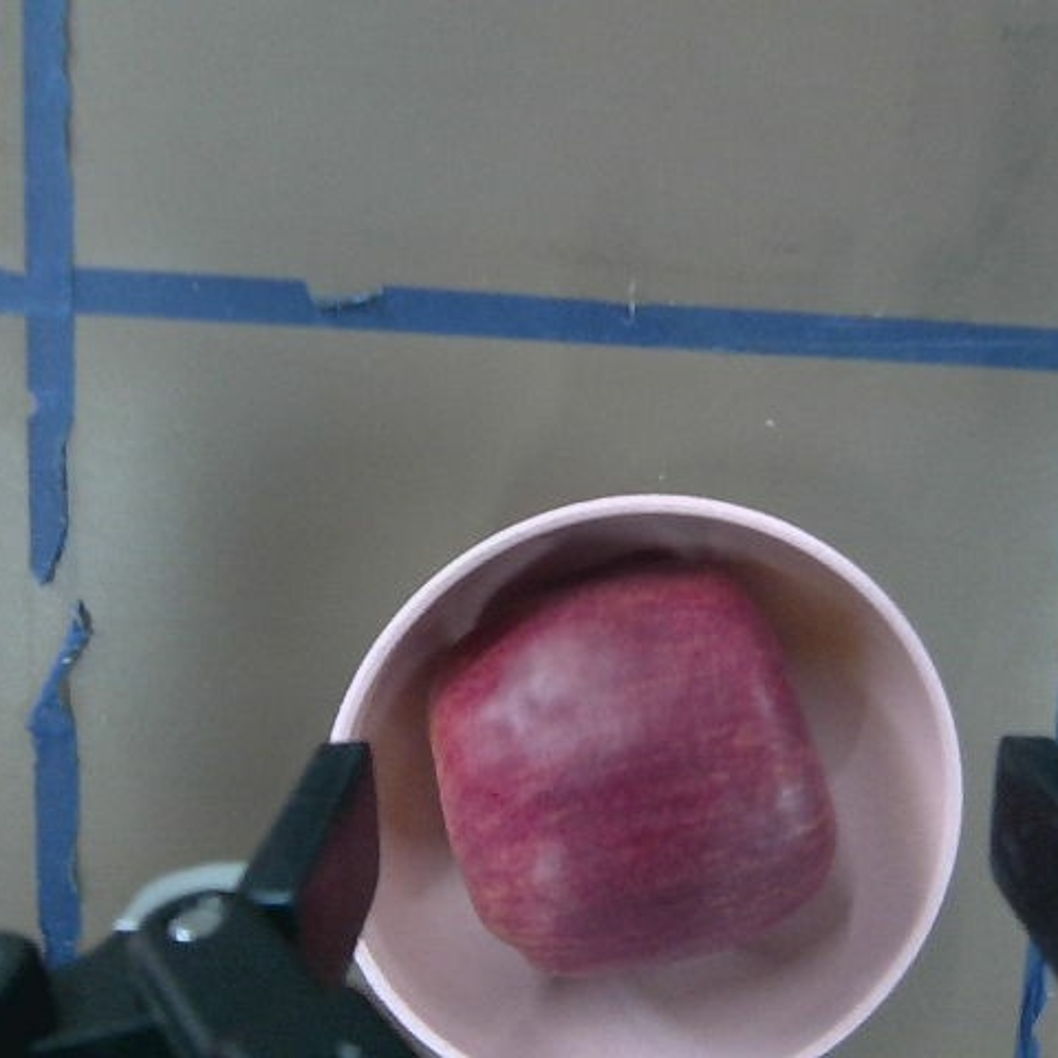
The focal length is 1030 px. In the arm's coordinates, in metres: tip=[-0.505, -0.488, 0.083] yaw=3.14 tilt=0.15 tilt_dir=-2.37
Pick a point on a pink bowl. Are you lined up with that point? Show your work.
Pink bowl: pixel (781, 997)
Going straight down, the gripper lands at: (663, 738)
Error right in the picture ≈ 0.027 m
Error up in the picture ≈ -0.063 m
Picture right, in the arm's axes = (cos(yaw), sin(yaw)) = (cos(3.14), sin(3.14)) = (-1.000, 0.002)
Picture up, in the arm's axes = (-sin(yaw), cos(yaw)) = (-0.002, -1.000)
Move = error right * picture right + error up * picture up = 0.027 * (-1.000, 0.002) + (-0.063) * (-0.002, -1.000) = (-0.027, 0.063) m
Target = tip + move = (-0.505, -0.488) + (-0.027, 0.063) = (-0.532, -0.425) m
Length of the move = sqrt((-0.027)^2 + 0.063^2) = 0.069 m
Lined up (within 0.02 m)? 0.069 >= 0.02, so no
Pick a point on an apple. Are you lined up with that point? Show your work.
Apple: pixel (640, 810)
Going straight down, the gripper lands at: (663, 738)
Error right in the picture ≈ -0.005 m
Error up in the picture ≈ -0.012 m
Picture right, in the arm's axes = (cos(yaw), sin(yaw)) = (cos(3.14), sin(3.14)) = (-1.000, 0.002)
Picture up, in the arm's axes = (-sin(yaw), cos(yaw)) = (-0.002, -1.000)
Move = error right * picture right + error up * picture up = -0.005 * (-1.000, 0.002) + (-0.012) * (-0.002, -1.000) = (0.005, 0.012) m
Target = tip + move = (-0.505, -0.488) + (0.005, 0.012) = (-0.500, -0.476) m
Length of the move = sqrt(0.005^2 + 0.012^2) = 0.013 m
Lined up (within 0.02 m)? 0.013 < 0.02, so yes
